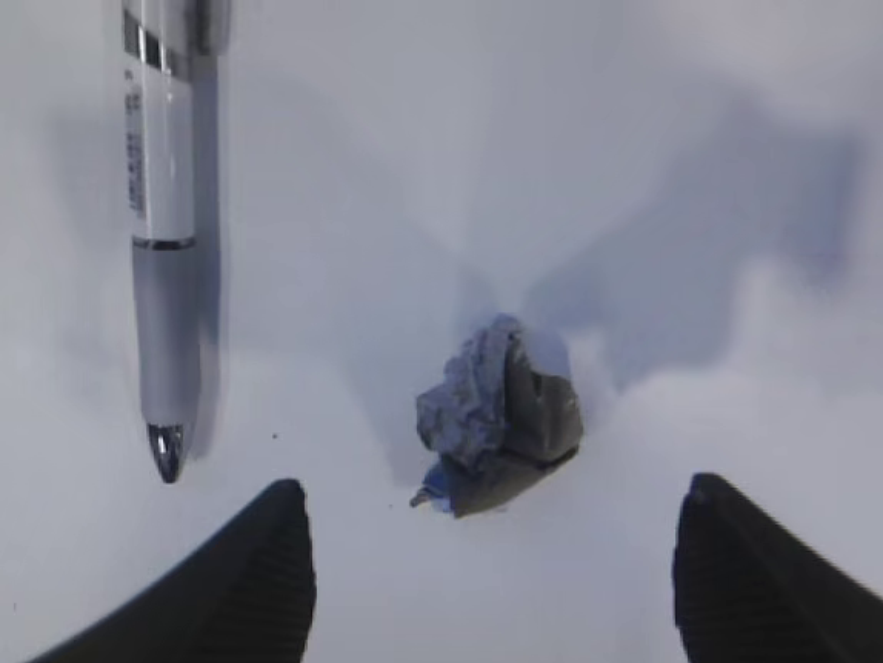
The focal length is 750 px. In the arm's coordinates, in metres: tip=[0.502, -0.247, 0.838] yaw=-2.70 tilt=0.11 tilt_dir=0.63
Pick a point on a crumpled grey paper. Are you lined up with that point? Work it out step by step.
Crumpled grey paper: pixel (496, 414)
Where the gripper would land: (498, 427)
Error right in the picture ~ 0.000 m
Error up in the picture ~ 0.001 m
Picture right, in the arm's axes = (cos(yaw), sin(yaw)) = (cos(-2.70), sin(-2.70)) = (-0.904, -0.427)
Picture up, in the arm's axes = (-sin(yaw), cos(yaw)) = (0.427, -0.904)
Move = error right * picture right + error up * picture up = 0.000 * (-0.904, -0.427) + 0.001 * (0.427, -0.904) = (0.000, -0.001) m
Target = tip + move = (0.502, -0.247) + (0.000, -0.001) = (0.502, -0.248) m
Length of the move = sqrt(0.000**2 + (-0.001)**2) = 0.001 m
Lined up (within 0.02 m)? 0.001 < 0.02, so yes
